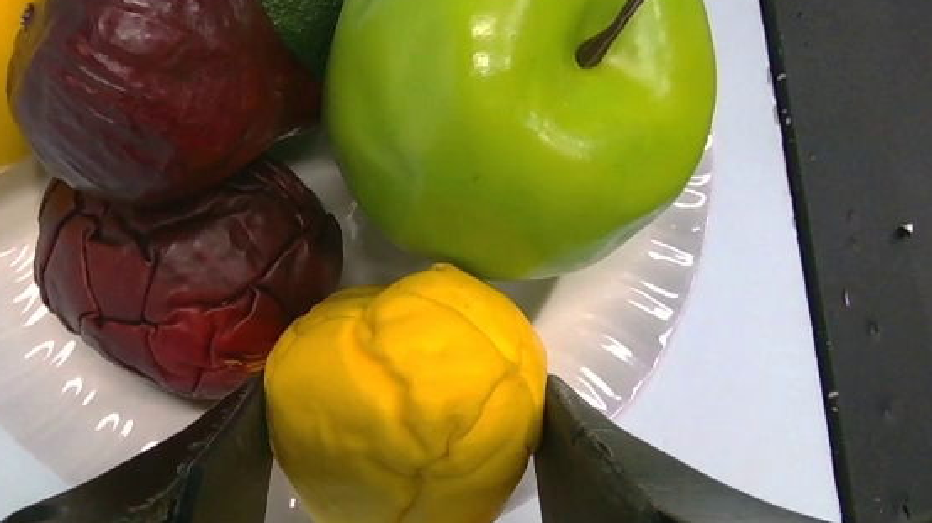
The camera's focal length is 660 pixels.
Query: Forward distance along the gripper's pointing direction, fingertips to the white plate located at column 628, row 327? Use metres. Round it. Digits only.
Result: 0.02
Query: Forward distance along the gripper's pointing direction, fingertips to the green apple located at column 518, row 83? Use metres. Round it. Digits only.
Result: 0.02
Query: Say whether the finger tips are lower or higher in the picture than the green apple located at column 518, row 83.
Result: lower
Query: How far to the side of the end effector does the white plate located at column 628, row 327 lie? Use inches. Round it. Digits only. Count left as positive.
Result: -2
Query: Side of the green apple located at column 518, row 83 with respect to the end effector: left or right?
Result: right
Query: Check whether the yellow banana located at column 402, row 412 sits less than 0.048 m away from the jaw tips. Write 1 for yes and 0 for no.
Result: 1
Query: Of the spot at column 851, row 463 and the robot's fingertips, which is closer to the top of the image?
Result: the robot's fingertips
